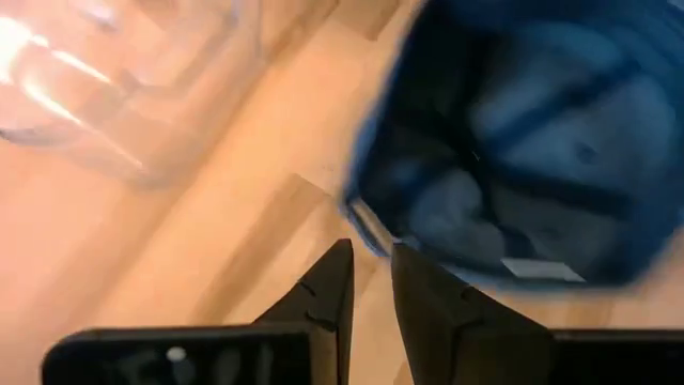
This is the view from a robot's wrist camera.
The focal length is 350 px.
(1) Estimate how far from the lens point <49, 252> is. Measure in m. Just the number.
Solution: 0.21
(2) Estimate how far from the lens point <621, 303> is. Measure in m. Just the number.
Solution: 0.26
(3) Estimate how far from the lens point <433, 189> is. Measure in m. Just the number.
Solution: 0.26
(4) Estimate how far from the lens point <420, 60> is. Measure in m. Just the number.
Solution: 0.29
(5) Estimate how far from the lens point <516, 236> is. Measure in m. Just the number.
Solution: 0.26
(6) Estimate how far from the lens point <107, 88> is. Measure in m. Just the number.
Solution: 0.24
